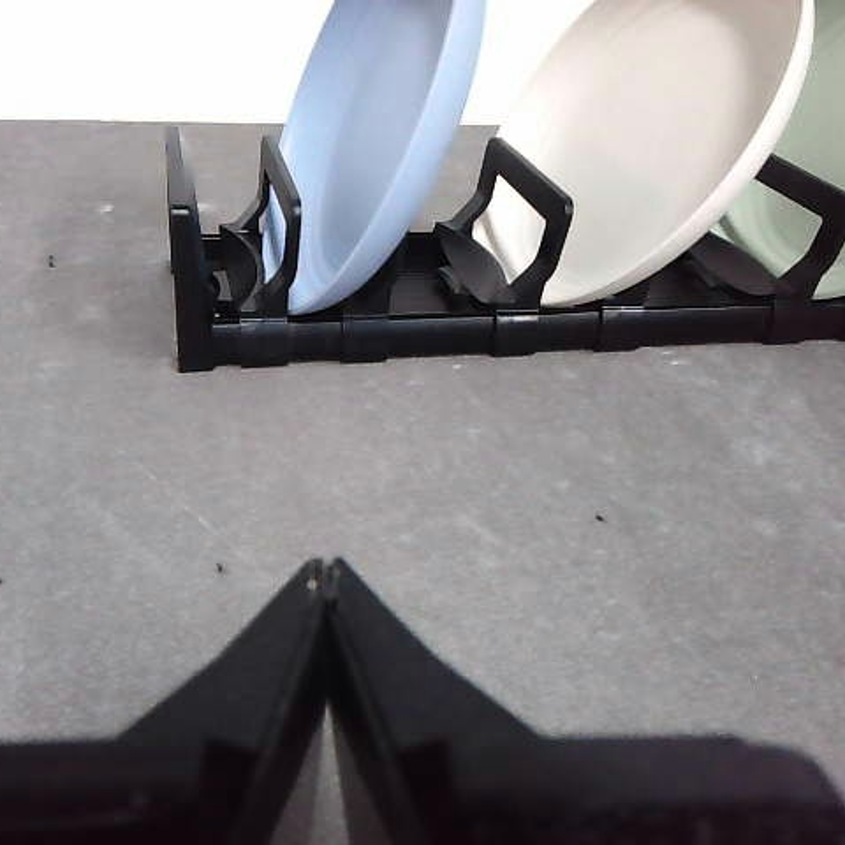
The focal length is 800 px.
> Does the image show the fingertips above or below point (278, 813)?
The fingertips appear above point (278, 813) in the image.
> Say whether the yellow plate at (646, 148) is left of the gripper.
no
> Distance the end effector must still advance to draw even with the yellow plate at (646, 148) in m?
Close to 0.325m.
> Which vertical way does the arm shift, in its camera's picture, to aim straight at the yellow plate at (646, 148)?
Camera frame says up.
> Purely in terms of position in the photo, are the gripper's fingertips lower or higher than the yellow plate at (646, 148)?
In the photo, the gripper's fingertips appear lower than the yellow plate at (646, 148).
